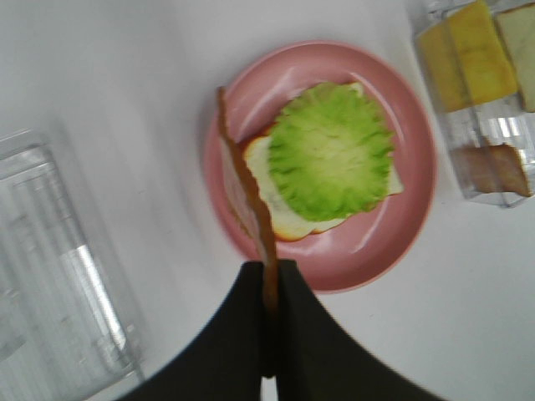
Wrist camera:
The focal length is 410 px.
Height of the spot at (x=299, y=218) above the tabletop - 33 mm
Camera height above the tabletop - 345 mm
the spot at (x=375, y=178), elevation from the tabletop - 31 mm
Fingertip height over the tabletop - 228 mm
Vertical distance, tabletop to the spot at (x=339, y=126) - 30 mm
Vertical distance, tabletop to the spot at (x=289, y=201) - 36 mm
